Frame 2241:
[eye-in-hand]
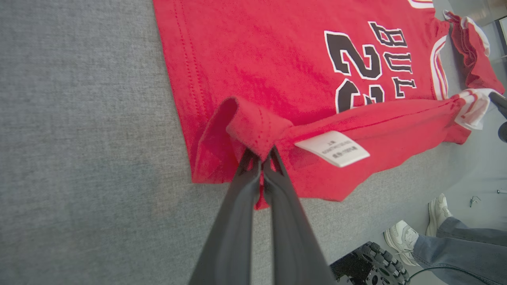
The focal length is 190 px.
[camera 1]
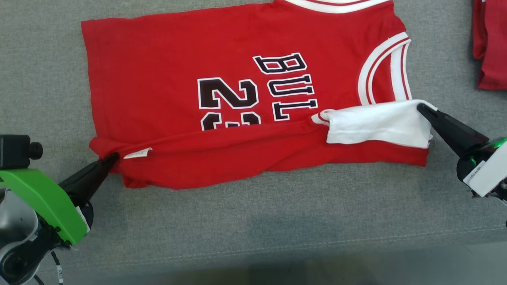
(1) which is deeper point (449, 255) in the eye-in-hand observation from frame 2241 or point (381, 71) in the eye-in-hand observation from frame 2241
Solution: point (449, 255) in the eye-in-hand observation from frame 2241
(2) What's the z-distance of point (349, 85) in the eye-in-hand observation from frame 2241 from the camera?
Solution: approx. 182 millimeters
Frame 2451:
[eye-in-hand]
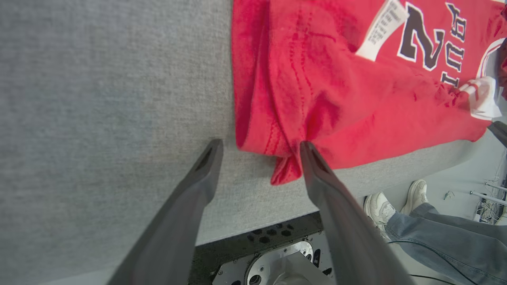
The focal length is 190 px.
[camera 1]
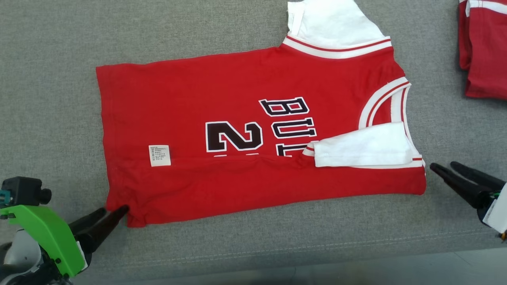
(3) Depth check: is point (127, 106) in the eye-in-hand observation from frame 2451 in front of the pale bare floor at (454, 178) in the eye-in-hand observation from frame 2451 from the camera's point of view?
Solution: yes
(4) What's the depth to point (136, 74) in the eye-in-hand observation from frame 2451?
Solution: approx. 79 millimeters
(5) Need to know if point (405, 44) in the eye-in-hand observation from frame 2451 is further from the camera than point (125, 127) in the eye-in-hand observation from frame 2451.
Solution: yes
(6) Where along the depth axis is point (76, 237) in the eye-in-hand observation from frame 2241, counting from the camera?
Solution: approx. 95 millimeters
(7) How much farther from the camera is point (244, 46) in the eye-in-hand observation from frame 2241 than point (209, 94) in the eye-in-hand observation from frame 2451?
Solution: 44 millimeters
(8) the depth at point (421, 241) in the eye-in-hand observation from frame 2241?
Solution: approx. 651 millimeters
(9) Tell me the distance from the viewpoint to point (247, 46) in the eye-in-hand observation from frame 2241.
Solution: approx. 140 millimeters
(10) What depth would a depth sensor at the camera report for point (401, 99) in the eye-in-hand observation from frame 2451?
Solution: approx. 169 millimeters
